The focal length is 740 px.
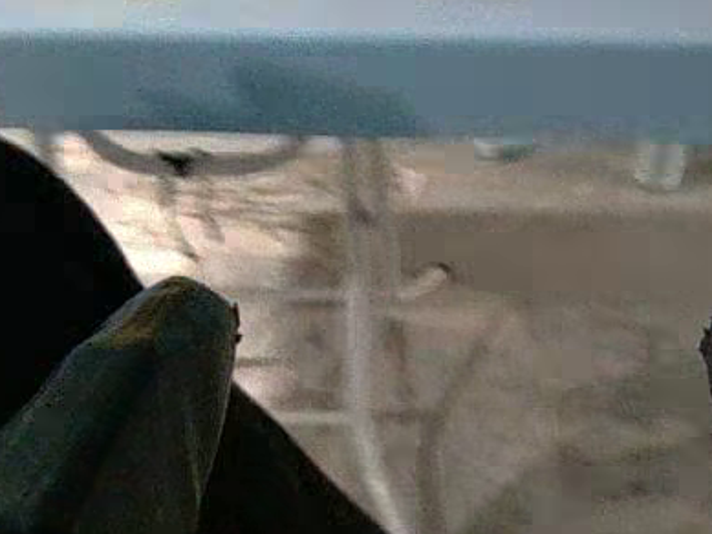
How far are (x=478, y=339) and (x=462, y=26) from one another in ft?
2.950

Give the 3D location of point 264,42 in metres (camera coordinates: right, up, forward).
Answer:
(-0.032, 0.080, 0.276)

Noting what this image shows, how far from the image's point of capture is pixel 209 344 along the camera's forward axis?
0.298 ft

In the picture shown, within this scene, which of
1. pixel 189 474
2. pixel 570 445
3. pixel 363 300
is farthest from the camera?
pixel 570 445

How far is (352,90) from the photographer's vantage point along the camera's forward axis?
0.918 ft

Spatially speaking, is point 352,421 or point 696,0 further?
point 352,421

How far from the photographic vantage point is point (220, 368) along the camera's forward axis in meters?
0.096

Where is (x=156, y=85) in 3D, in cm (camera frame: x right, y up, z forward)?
(-7.2, 6.6, 28.5)

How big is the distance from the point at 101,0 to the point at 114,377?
284 millimetres

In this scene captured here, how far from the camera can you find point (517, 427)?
1.008m

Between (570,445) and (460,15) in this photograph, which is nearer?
(460,15)

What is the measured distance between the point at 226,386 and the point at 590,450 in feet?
3.142

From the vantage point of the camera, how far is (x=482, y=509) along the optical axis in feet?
3.008

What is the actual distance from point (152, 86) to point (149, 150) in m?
0.576

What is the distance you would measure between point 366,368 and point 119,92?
2.009 feet

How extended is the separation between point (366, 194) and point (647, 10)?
0.510 metres

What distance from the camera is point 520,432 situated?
1.002 meters

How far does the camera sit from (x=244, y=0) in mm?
311

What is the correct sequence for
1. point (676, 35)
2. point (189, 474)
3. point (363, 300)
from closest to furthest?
1. point (189, 474)
2. point (676, 35)
3. point (363, 300)

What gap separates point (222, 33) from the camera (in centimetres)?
27.8

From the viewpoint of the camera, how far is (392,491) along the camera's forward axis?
3.109ft

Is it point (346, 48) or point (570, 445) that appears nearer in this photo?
point (346, 48)

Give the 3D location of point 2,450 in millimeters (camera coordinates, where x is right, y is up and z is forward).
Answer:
(-30, -16, 65)
